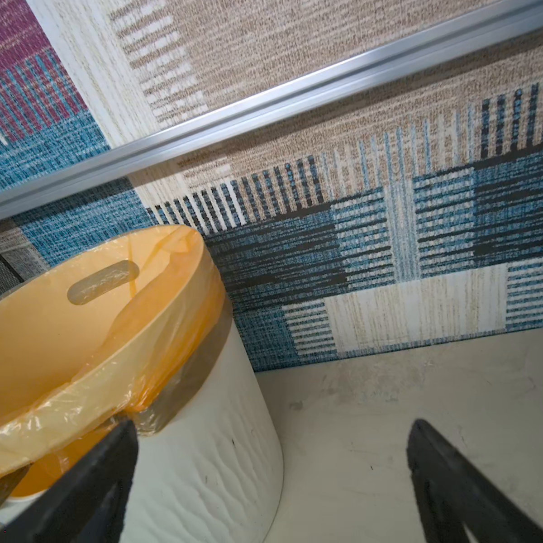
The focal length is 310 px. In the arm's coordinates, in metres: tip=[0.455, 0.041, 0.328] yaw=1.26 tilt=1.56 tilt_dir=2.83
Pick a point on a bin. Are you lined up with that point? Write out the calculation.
Bin: pixel (211, 447)
Where the gripper would land if it went straight down: below the image
Gap right in the image: about -0.095 m
Gap up in the image: about 0.102 m
Image right, in the arm's axes = (cos(yaw), sin(yaw)) = (cos(1.26), sin(1.26)) = (0.306, 0.952)
Image up, in the arm's axes = (-sin(yaw), cos(yaw)) = (-0.952, 0.306)
Move = gap right * image right + gap up * image up = -0.095 * (0.306, 0.952) + 0.102 * (-0.952, 0.306) = (-0.126, -0.059) m
Target = tip + move = (0.455, 0.041) + (-0.126, -0.059) = (0.329, -0.018) m
Distance to move = sqrt((-0.126)^2 + (-0.059)^2) = 0.139 m
Lined up (within 0.02 m)? 0.139 >= 0.02, so no
